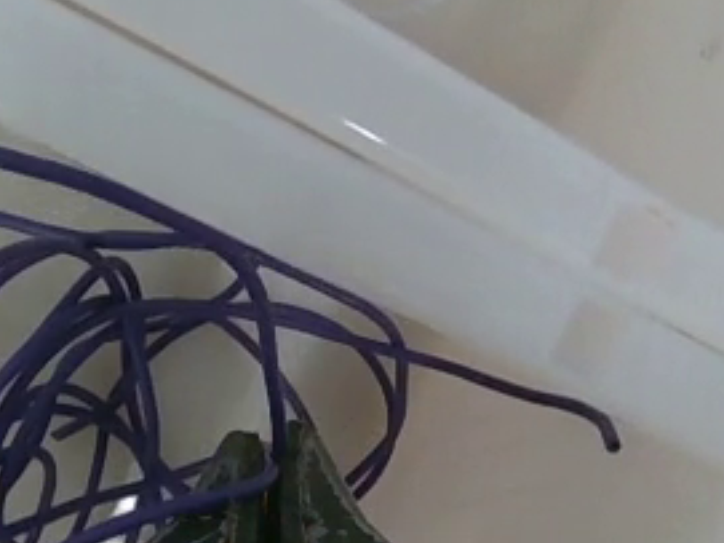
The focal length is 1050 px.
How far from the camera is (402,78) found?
90 millimetres

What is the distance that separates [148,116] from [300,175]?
1.4 centimetres

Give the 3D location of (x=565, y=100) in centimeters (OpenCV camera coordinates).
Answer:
(3.4, -2.9, 17.9)

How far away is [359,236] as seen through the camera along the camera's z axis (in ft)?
0.307

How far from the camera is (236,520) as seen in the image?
0.104 metres

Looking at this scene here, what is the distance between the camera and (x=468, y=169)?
0.094 m

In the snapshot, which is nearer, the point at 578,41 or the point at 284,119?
the point at 284,119

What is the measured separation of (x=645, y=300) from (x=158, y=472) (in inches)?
3.35

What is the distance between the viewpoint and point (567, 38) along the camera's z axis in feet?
0.583

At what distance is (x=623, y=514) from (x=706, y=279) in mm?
36

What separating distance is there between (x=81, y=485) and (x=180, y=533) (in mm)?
69

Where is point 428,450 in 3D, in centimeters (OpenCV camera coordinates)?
(1.1, 3.0, 17.3)

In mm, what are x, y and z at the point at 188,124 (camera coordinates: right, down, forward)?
(-15, -12, 87)

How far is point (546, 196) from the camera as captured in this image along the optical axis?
96 millimetres

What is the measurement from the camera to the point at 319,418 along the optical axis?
0.573 feet

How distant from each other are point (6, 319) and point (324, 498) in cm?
7.0

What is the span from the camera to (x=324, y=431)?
17.6 cm

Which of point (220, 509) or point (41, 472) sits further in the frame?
point (41, 472)

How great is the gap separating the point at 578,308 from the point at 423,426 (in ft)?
0.255

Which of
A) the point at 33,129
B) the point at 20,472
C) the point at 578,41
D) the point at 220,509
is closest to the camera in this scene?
the point at 33,129

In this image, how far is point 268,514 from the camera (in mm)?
111

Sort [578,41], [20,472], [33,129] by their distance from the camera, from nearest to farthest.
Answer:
1. [33,129]
2. [20,472]
3. [578,41]

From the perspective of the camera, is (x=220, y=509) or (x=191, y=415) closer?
(x=220, y=509)
